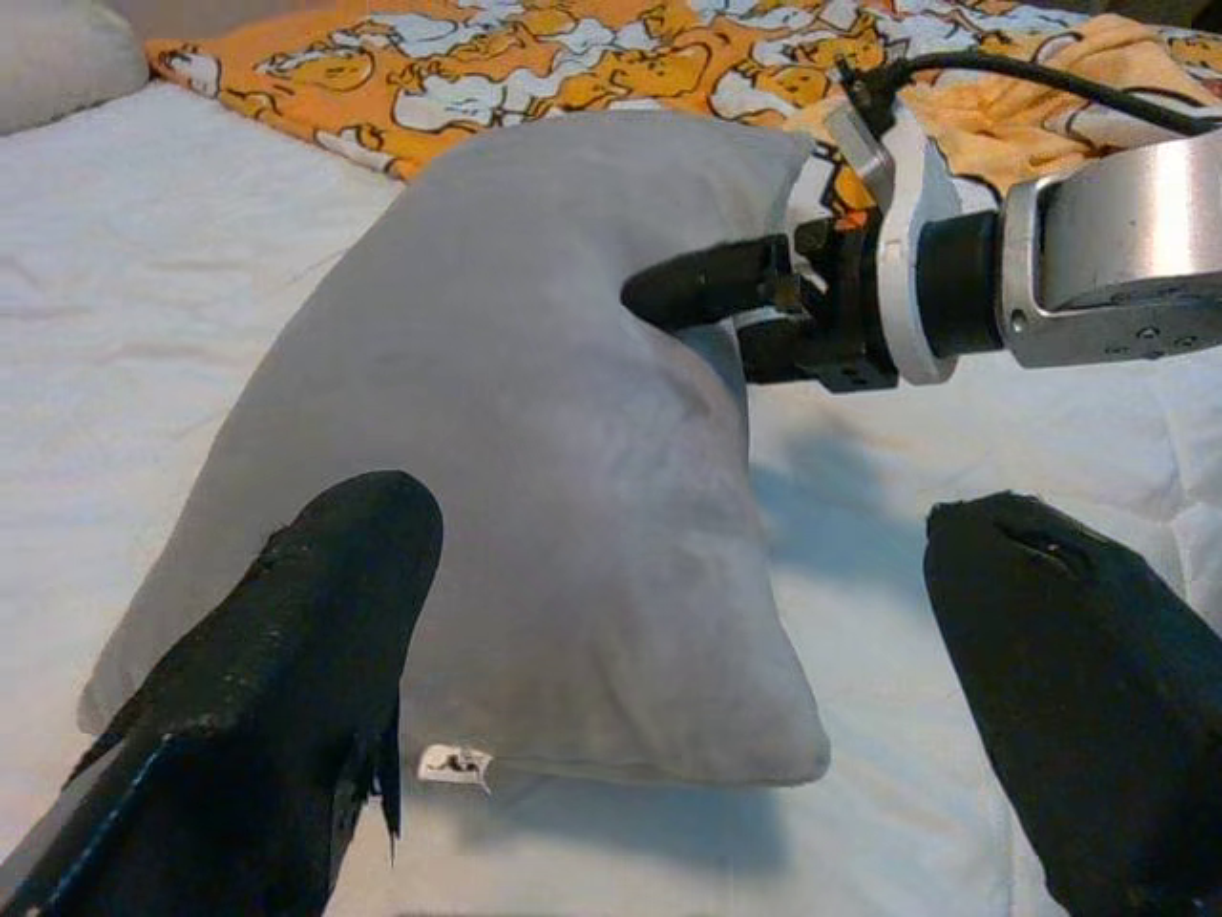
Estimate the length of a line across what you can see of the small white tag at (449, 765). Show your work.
Real size ≈ 2.4 cm
Opposite edges: (420, 760), (486, 772)
Size in pixels = √((486 - 420)² + (772 - 760)²) = 67 px
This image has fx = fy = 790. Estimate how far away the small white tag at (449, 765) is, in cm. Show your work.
Distance = focal length · real size / size in pixels = 790 · 2.4 / 67 = 28.3 cm
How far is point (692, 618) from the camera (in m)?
0.228
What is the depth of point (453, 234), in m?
0.329
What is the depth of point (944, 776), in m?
0.312
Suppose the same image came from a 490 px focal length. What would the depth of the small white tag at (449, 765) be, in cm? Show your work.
Distance = focal length · real size / size in pixels = 490 · 2.4 / 67 = 17.6 cm
